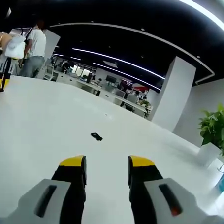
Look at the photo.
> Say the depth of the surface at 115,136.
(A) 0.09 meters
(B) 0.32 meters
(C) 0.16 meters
(B) 0.32 meters
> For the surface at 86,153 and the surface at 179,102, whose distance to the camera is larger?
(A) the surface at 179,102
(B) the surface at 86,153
(A) the surface at 179,102
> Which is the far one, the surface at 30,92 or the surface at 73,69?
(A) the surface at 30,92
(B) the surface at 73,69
(B) the surface at 73,69
